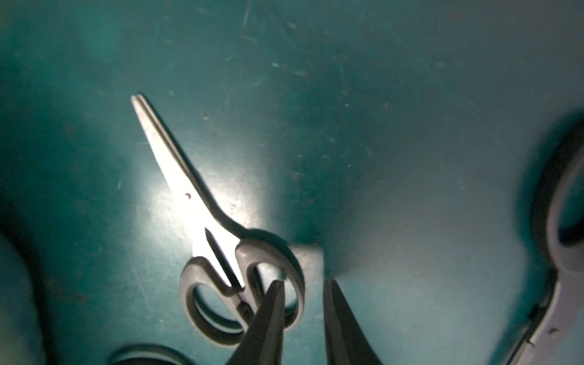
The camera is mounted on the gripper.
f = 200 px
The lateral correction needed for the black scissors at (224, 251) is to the left.
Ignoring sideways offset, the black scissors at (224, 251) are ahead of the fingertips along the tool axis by 1.1 centimeters.
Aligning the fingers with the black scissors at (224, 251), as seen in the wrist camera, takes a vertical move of 1.6 centimeters up.
